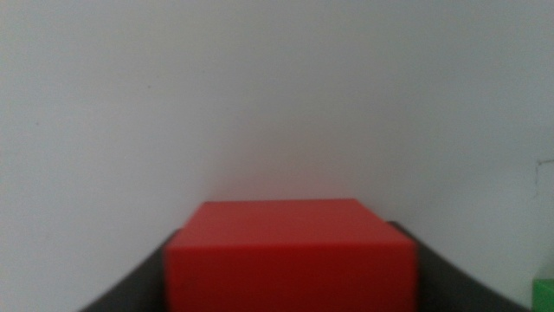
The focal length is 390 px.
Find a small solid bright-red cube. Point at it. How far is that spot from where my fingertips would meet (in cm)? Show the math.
Where the fingertips would meet: at (293, 252), depth ≈ 11.9 cm
Small solid bright-red cube: at (305, 256), depth ≈ 9.0 cm
Ahead = object depth - fingertip depth = 9.0 - 11.9 = -2.9 cm
Right of the fingertips ≈ 0.2 cm
Down from the fingertips ≈ -0.6 cm
Total distance = √(ahead² + right² + down²) = √((-2.9)² + 0.2² + (-0.6)²) = 3.0 cm
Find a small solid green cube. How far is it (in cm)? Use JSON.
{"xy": [541, 287], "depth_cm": 13.7}
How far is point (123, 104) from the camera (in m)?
0.138
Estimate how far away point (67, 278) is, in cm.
13.9
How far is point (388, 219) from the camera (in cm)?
14.0
